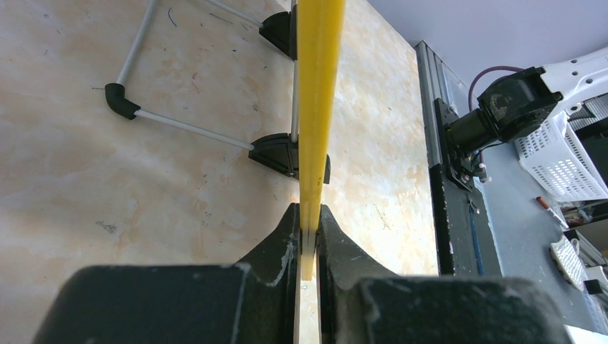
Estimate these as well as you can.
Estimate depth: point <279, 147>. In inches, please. 9.4 inches, roughly.
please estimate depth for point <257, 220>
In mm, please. Depth: 226 millimeters.
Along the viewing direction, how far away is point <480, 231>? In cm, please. Estimated at 45.2 centimeters.
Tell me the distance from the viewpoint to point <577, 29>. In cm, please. The camera is 67.0 centimeters from point <577, 29>.
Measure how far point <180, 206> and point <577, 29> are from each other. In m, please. Looks like 0.886 meters.
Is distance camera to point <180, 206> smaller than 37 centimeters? Yes.
